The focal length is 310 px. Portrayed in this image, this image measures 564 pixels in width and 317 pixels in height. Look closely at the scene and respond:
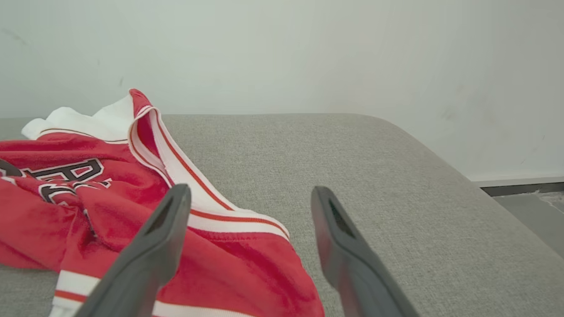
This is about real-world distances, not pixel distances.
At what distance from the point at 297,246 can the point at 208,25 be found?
1.434 feet

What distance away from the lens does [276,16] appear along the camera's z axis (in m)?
0.538

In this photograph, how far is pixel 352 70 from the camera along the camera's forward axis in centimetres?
62.8

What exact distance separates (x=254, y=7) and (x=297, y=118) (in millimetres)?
228

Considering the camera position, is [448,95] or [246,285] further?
[448,95]

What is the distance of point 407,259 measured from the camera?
0.235 metres

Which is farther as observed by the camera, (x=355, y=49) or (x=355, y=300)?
(x=355, y=49)

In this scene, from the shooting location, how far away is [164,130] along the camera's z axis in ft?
0.792

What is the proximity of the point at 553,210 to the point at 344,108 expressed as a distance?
2.358 feet

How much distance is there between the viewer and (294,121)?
1.423ft

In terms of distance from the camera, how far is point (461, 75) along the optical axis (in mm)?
694

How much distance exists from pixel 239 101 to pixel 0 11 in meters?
0.420

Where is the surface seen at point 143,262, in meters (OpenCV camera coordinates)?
(-0.032, 0.024, 0.070)

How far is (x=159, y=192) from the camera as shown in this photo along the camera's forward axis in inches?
9.27

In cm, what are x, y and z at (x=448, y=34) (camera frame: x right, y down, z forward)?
(32.7, -24.7, 63.4)

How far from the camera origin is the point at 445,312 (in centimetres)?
20.4

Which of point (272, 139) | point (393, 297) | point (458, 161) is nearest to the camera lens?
point (393, 297)

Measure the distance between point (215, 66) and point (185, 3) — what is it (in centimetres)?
11.7

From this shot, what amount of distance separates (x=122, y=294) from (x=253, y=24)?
1.782ft

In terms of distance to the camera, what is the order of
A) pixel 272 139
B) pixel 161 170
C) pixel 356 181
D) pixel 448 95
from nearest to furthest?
pixel 161 170 → pixel 356 181 → pixel 272 139 → pixel 448 95

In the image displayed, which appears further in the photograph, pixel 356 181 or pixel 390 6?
pixel 390 6

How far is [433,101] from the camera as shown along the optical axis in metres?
0.715

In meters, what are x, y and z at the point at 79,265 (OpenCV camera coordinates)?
(-0.111, 0.059, 0.160)
